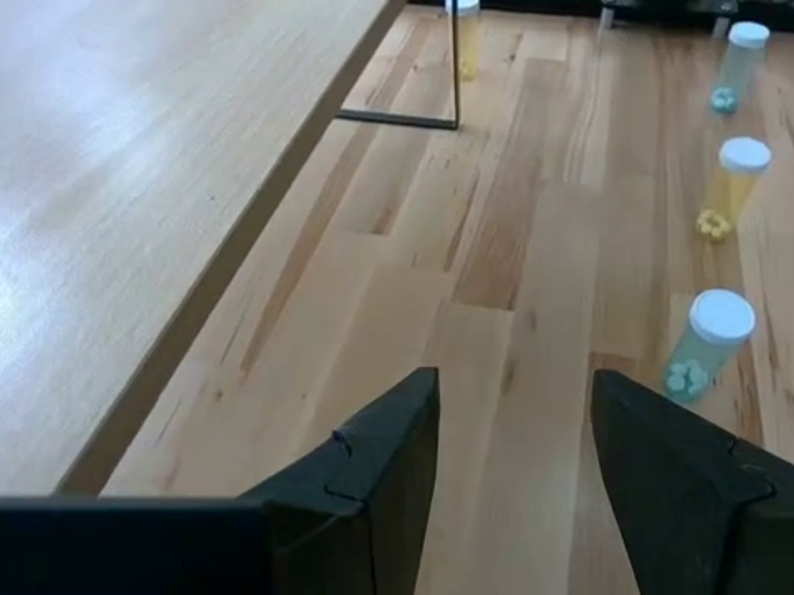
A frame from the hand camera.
(1) By how much should the gripper move forward to bring its tips level with the yellow bottle at (743, 151)?
Solution: 219 millimeters
(2) For this frame, decide whether the end effector is aligned with the pale green medicine bottle at (722, 323) to within 40 millimeters.
Solution: no
(3) Work out how far left or right the cap at (750, 33) is from the claw.
Solution: 190 millimeters to the right
(4) gripper pushed 200 millimeters where it points... still short of the cap at (750, 33)?
Solution: yes
(5) How far does the yellow bottle at (743, 151) sit to either side of the jaws?
Solution: 141 millimeters to the right
(6) The pale green medicine bottle at (722, 323) — how far ahead of the fingertips along the approach axis?
Solution: 119 millimeters
